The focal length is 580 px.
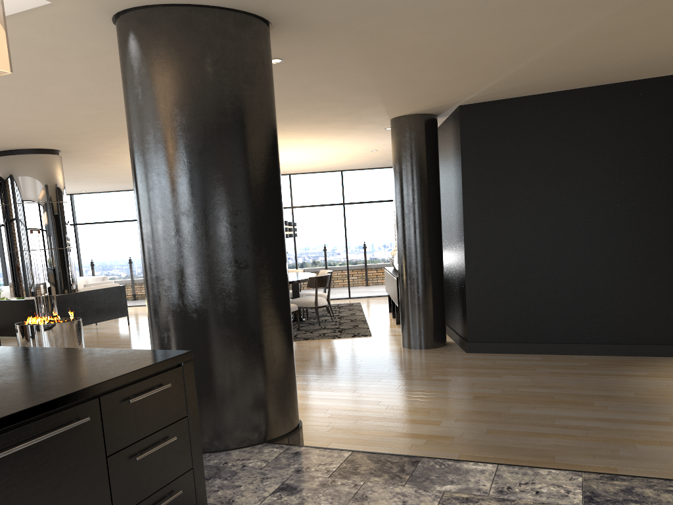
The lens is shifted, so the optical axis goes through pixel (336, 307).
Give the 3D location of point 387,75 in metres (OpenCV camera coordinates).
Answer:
(0.43, -1.95, 4.88)

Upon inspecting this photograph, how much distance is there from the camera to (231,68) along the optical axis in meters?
3.26

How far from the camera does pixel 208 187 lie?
3.27m

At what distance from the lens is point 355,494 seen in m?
2.77

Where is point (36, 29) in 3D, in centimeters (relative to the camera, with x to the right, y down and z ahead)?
(-173, -161, 334)

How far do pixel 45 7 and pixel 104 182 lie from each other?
9120 millimetres

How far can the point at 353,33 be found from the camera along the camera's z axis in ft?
12.4

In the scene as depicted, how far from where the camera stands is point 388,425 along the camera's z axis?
14.3ft

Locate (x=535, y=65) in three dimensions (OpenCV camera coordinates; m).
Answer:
(1.67, -2.03, 4.85)

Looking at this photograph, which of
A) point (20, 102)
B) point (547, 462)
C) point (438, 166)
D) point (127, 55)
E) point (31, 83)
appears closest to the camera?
point (127, 55)

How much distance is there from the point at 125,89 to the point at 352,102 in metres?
3.01

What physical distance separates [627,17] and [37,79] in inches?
164

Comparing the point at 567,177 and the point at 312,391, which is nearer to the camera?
the point at 312,391

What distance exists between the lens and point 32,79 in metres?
4.32

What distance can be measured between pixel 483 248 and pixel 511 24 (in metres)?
2.91

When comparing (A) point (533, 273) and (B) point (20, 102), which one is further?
(A) point (533, 273)

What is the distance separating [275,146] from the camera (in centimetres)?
355

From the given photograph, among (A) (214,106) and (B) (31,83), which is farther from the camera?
(B) (31,83)

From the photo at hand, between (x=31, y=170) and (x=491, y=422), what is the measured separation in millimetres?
6319

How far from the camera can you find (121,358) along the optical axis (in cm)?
210

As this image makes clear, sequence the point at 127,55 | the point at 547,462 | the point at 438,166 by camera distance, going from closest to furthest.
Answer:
1. the point at 127,55
2. the point at 547,462
3. the point at 438,166

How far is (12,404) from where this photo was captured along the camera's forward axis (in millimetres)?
1561

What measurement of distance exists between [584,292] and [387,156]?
17.2 ft
